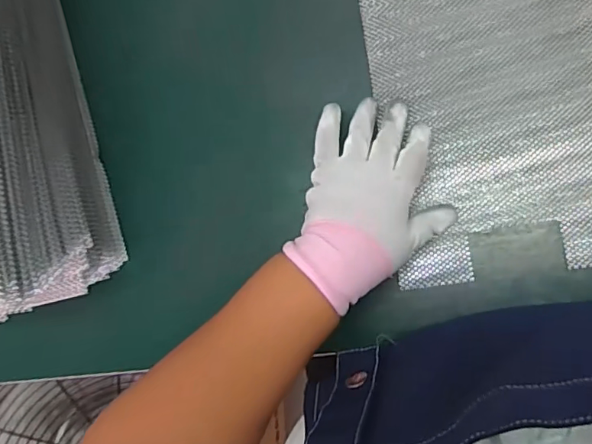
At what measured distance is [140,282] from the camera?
488mm

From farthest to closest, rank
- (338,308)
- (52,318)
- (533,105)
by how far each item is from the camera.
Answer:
(52,318), (533,105), (338,308)

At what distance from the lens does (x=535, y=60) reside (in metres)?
0.390

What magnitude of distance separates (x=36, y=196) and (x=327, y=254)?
237 millimetres

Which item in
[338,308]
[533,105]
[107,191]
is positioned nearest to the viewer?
[338,308]

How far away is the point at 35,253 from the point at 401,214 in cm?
27.9

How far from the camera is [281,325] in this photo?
14.05 inches

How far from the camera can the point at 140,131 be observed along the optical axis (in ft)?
1.612

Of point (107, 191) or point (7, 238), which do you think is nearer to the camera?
point (7, 238)

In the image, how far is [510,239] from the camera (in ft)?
1.296

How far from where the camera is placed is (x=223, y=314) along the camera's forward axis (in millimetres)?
372

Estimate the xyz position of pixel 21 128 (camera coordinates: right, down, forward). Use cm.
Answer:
(-20.8, -7.3, 43.4)

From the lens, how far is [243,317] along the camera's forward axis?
0.363 metres

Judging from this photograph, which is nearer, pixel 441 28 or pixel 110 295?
pixel 441 28

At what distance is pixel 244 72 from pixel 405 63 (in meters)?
0.149

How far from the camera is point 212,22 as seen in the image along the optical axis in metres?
0.463

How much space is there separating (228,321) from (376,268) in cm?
11.1

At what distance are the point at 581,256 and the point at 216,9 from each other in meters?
0.379

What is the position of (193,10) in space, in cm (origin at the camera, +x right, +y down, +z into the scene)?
(-8.7, -18.7, 46.3)

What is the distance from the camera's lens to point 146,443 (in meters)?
0.341

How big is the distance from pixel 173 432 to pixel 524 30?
399 millimetres

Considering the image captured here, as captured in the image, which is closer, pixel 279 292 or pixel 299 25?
pixel 279 292

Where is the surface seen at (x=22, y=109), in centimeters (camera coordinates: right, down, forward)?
(-20.9, -8.9, 43.8)
